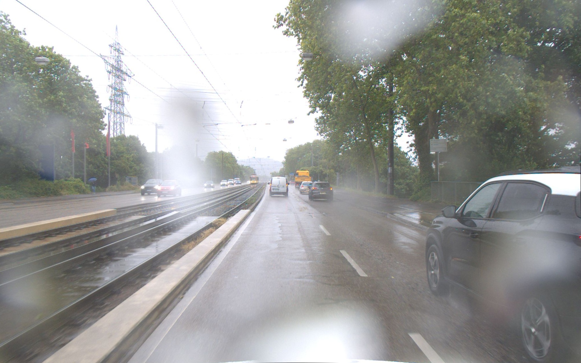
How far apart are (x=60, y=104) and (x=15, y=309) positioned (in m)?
40.3

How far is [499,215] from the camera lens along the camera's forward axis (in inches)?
212

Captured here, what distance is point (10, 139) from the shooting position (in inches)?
1569

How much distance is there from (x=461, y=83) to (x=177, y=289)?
60.8 ft

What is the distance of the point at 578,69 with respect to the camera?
1270 inches

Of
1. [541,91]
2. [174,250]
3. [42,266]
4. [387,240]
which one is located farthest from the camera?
[541,91]

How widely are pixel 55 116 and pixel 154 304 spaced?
42214 millimetres

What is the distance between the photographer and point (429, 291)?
688 cm

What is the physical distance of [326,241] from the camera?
1248 cm

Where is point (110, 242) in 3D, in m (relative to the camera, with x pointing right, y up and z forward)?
(-4.97, -1.65, 13.14)

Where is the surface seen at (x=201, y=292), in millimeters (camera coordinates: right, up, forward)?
(-1282, -1486, 6697)

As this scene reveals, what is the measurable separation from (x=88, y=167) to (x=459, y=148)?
51.6 m

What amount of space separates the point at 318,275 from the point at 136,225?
11913 millimetres

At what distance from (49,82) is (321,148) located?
2871 cm

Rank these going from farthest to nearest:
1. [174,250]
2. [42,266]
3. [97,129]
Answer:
[97,129] → [174,250] → [42,266]

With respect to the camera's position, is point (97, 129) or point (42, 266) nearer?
point (42, 266)

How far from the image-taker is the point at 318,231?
14971mm

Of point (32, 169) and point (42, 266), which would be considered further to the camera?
point (32, 169)

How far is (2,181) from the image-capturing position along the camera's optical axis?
42040 millimetres

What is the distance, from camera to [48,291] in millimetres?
7787

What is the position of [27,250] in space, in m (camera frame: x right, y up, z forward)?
(-6.71, -1.73, 12.27)

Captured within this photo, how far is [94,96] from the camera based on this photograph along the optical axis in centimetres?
4695
